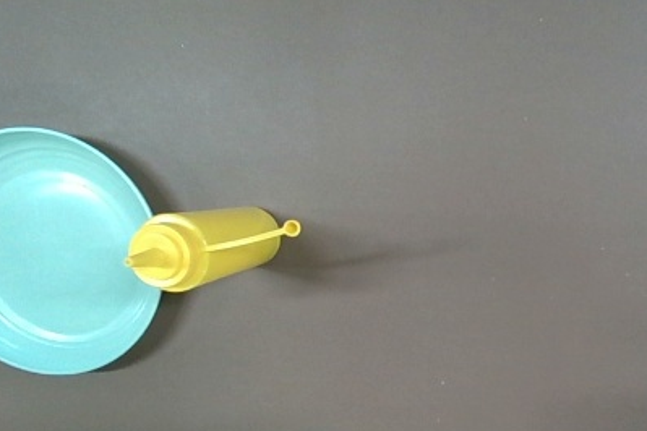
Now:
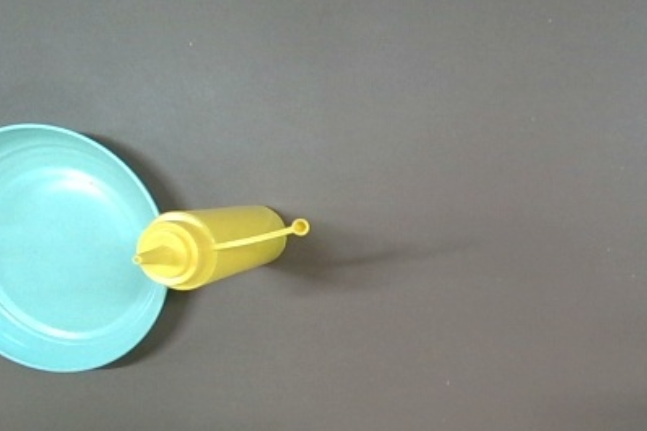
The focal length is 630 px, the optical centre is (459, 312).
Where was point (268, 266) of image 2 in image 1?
[262, 267]
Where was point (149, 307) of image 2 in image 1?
[144, 309]
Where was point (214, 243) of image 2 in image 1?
[206, 245]
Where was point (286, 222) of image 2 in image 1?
[279, 223]
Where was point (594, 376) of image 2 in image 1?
[589, 375]
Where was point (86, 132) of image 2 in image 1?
[79, 135]
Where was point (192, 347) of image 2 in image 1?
[187, 349]
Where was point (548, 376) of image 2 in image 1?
[543, 376]
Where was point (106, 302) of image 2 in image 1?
[100, 304]
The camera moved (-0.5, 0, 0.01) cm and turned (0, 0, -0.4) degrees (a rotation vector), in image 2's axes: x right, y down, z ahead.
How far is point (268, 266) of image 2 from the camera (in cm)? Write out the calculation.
Match in image 1: (262, 267)
Lens distortion: small
With the camera's turn undone = (262, 267) rotated by (0, 0, 0.4) degrees = (262, 266)
Shift in x = 262 - 268 = -6 px, too small to triangulate
Depth ≈ 51.7 cm
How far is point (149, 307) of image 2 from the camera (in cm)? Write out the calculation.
Match in image 1: (144, 309)
Lens distortion: small
With the camera's turn undone = (144, 309) rotated by (0, 0, 0.4) degrees = (144, 307)
Shift in x = 144 - 149 = -5 px, too small to triangulate
Depth ≈ 51.1 cm
